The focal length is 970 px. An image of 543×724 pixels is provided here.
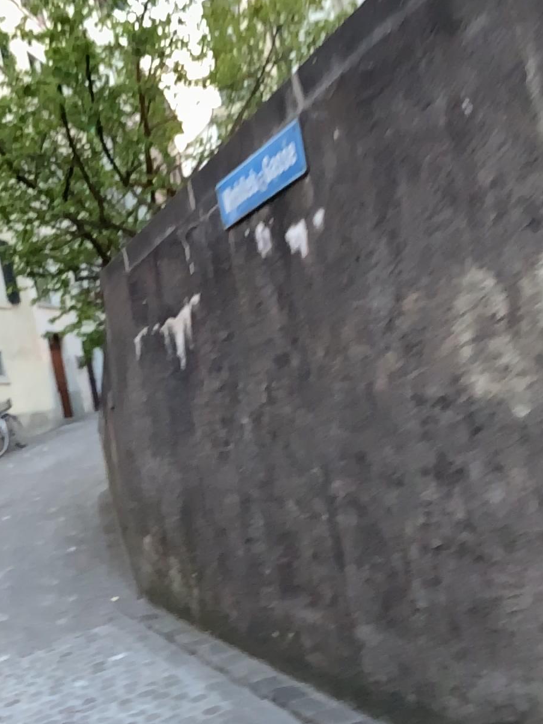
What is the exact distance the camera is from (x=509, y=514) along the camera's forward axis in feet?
8.87

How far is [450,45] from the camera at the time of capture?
2.72 metres

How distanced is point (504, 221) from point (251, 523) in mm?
2183

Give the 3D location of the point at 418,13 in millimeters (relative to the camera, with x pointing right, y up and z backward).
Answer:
(438, 1033, -2844)

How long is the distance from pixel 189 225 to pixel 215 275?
1.06 ft

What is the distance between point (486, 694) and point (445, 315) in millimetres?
1103

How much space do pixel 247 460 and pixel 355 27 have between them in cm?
198

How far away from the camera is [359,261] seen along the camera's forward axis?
3.31 m

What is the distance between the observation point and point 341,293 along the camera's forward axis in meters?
3.44

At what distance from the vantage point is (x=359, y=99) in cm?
316

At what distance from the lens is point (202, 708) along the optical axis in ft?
13.2

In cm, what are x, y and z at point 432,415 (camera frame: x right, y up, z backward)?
(49, -16, -300)

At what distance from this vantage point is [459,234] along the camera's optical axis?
2.79 m

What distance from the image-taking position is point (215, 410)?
4.63m

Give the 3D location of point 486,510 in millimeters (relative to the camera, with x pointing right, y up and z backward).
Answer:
(608, -418, -2795)

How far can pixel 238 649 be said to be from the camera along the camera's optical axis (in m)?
4.63
